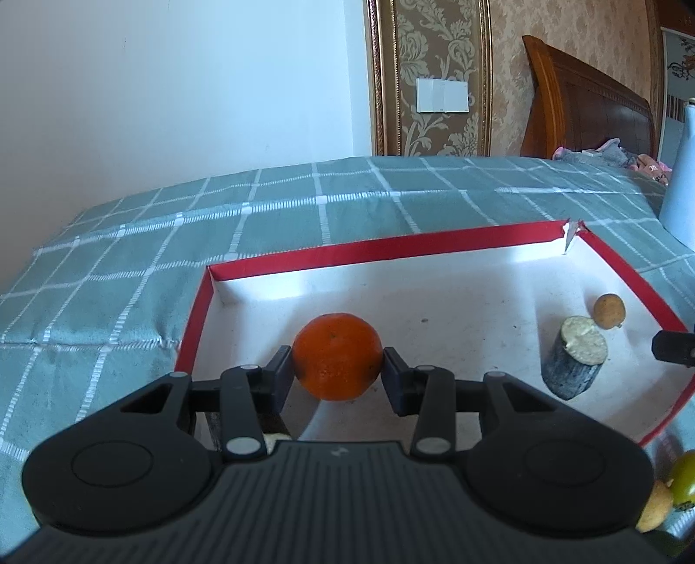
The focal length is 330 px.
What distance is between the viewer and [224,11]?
49.9 centimetres

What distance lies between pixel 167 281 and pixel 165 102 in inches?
21.32

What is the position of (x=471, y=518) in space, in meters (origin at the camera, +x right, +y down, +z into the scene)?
(0.022, 0.040, 0.039)

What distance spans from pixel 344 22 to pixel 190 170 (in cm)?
51.7

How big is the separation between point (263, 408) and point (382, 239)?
0.512 ft

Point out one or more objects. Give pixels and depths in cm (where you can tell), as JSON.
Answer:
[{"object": "yellowish fruit", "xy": [682, 477]}, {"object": "red-rimmed box lid", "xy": [391, 247], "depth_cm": 22.9}, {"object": "small brown round fruit", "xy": [609, 311], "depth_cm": 16.6}, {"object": "orange mandarin", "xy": [337, 356], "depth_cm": 12.6}]

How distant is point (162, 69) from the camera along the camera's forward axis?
521 mm

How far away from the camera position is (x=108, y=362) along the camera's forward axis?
0.597ft

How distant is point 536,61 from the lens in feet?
2.44

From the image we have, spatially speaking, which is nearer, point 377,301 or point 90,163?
point 377,301

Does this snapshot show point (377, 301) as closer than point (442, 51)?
Yes

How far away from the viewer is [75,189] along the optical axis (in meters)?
0.56

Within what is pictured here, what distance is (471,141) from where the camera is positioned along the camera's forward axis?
0.82 m

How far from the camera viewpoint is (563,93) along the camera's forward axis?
2.584 feet

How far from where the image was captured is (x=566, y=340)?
13.9 centimetres

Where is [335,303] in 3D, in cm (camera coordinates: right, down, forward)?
(-0.2, 2.0, 22.1)

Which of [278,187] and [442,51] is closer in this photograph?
[278,187]

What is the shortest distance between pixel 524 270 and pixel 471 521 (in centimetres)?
24.2
